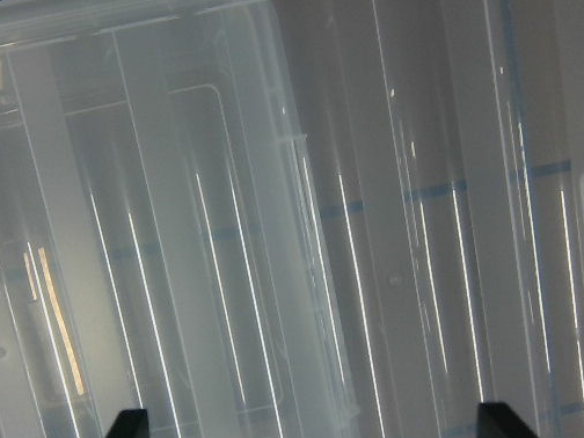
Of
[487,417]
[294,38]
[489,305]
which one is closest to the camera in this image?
[487,417]

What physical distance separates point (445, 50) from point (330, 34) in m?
0.104

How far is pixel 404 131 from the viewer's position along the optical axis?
1.616ft

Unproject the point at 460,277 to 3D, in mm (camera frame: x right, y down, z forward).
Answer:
(160, 56, 515)

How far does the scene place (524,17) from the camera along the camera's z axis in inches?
19.09

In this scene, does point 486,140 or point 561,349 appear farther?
point 561,349

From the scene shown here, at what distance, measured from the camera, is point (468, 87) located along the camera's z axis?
0.490 m

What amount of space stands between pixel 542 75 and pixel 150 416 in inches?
18.89

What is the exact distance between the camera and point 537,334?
52.7cm

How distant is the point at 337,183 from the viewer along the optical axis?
49.5cm

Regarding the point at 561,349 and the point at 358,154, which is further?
the point at 561,349

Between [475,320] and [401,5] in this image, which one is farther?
[475,320]

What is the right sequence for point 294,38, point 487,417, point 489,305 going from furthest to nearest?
point 489,305, point 294,38, point 487,417

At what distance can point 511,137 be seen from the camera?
0.499 metres

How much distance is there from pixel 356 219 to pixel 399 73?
13.7cm

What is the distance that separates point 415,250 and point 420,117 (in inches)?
4.86

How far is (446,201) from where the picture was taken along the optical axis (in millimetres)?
504

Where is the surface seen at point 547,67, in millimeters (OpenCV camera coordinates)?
(231, -137, 492)

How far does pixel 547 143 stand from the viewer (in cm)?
50.2

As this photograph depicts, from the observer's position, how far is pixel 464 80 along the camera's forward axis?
489 millimetres

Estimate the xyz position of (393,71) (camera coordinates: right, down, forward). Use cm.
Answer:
(9.1, -13.3, 48.4)

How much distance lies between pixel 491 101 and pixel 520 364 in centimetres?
25.6

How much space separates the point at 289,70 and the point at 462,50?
157 millimetres
